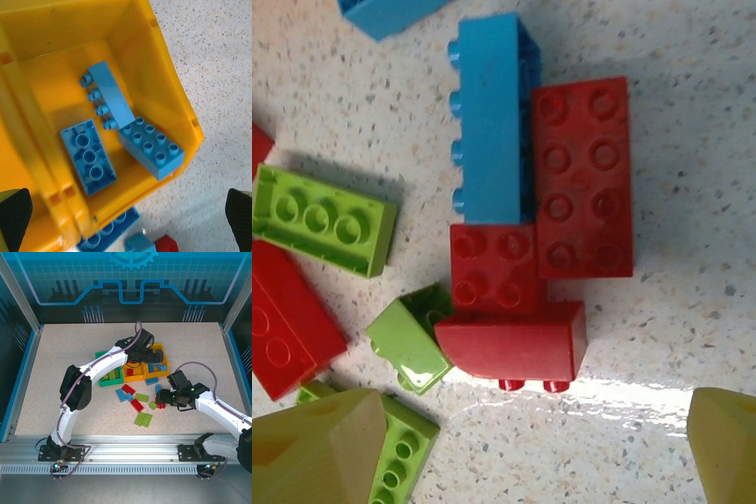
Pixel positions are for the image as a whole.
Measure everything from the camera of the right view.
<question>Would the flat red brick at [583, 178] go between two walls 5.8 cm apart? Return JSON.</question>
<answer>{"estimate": true}</answer>
